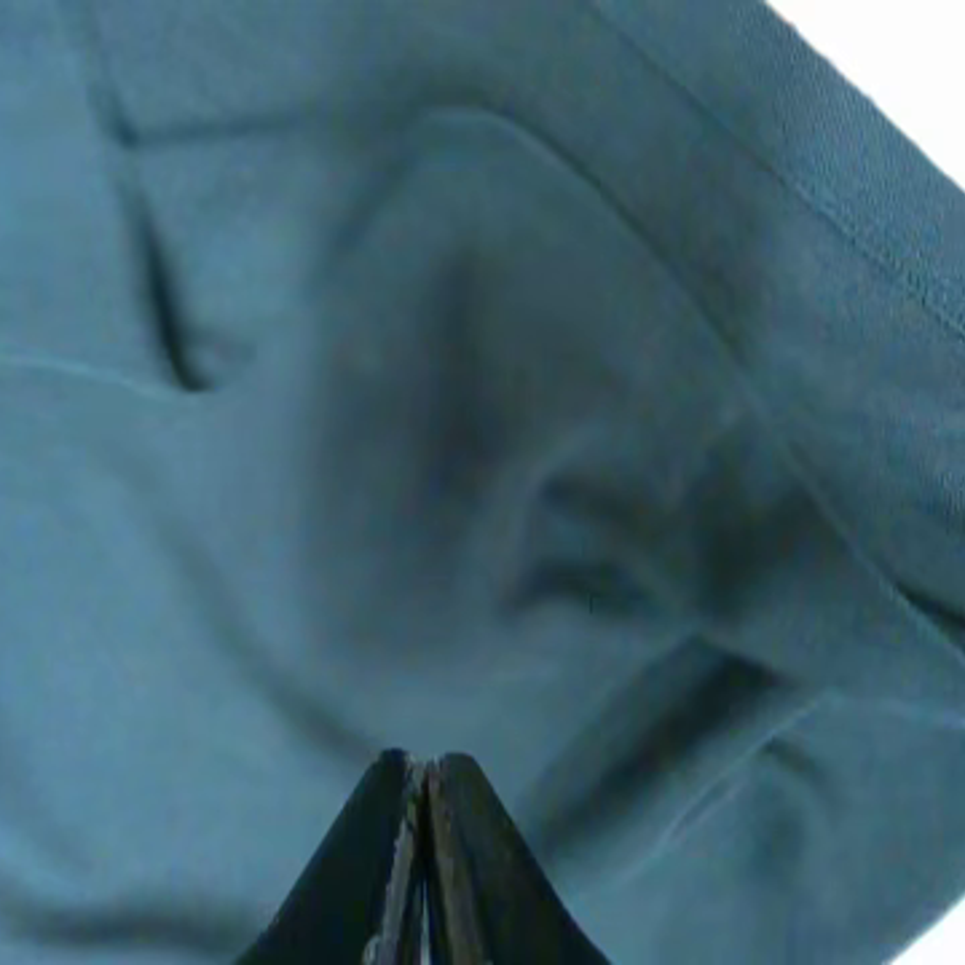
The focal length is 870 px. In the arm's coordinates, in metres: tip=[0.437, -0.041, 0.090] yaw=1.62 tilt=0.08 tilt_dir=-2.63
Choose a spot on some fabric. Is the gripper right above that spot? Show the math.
Fabric: at (258, 390)
Spot straight below the gripper: (439, 489)
Offset right in the image: about -0.037 m
Offset up in the image: about 0.021 m
Image right, in the arm's axes = (cos(yaw), sin(yaw)) = (cos(1.62), sin(1.62)) = (-0.049, 0.999)
Image up, in the arm's axes = (-sin(yaw), cos(yaw)) = (-0.999, -0.049)
Move = offset right * image right + offset up * image up = -0.037 * (-0.049, 0.999) + 0.021 * (-0.999, -0.049) = (-0.019, -0.038) m
Target = tip + move = (0.437, -0.041) + (-0.019, -0.038) = (0.418, -0.079) m
Distance to move = sqrt((-0.019)^2 + (-0.038)^2) = 0.042 m
Lined up (within 0.02 m)? 0.042 >= 0.02, so no
